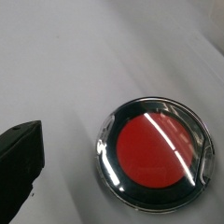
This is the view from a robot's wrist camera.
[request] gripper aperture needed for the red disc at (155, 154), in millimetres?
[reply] About 41 mm.
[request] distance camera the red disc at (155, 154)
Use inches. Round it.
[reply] About 4 in.
